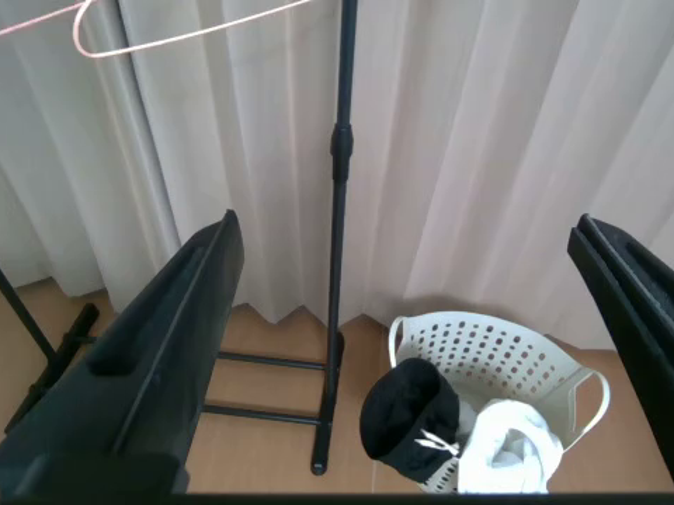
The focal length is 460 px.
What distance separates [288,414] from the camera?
1244mm

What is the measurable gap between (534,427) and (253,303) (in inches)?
34.24

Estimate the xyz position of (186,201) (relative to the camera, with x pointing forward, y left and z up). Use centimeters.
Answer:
(112.8, 35.8, 12.3)

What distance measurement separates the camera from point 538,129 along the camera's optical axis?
876mm

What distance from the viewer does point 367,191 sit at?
1.085 m

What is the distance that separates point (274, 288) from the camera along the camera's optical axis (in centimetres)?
133.5

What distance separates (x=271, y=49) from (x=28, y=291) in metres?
1.159

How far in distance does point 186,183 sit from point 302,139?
29.8cm

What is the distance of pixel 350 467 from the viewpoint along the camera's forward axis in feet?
3.782

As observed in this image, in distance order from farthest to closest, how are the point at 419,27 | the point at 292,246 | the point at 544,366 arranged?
the point at 292,246, the point at 544,366, the point at 419,27

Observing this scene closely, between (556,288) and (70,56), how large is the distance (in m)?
1.258

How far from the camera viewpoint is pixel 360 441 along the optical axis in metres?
1.198

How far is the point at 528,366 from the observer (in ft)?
3.636

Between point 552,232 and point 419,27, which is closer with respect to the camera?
point 419,27

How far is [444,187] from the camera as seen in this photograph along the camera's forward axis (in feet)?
3.335

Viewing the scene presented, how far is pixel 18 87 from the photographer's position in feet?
3.219

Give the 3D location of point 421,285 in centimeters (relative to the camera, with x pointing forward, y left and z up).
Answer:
(128.2, -24.2, -9.2)

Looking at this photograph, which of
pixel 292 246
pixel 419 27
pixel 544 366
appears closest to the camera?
pixel 419 27

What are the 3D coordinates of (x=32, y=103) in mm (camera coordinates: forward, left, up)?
(1003, 631, 312)

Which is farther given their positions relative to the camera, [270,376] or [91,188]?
[270,376]

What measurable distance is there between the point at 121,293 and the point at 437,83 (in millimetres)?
1064

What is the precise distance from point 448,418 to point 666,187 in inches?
27.19

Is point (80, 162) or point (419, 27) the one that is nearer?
point (419, 27)
